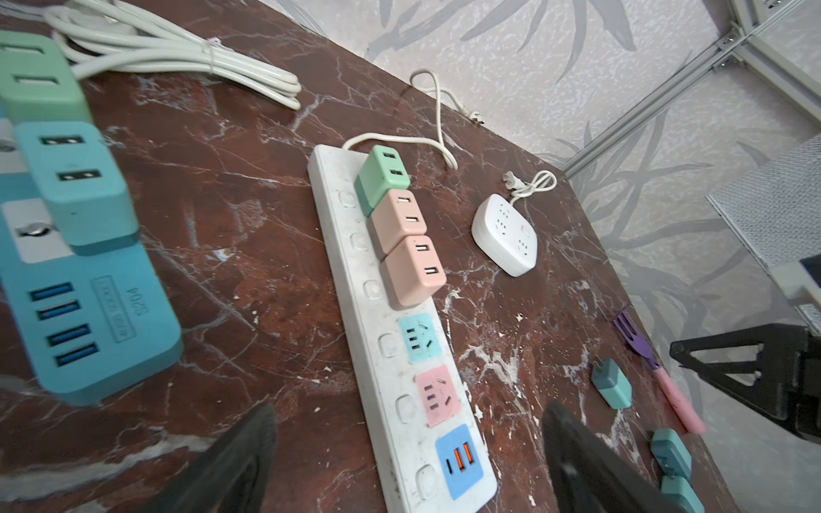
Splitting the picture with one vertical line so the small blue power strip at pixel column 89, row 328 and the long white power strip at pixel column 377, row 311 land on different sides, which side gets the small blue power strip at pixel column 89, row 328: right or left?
Left
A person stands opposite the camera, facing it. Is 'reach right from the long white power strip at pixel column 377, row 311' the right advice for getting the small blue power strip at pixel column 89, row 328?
Yes
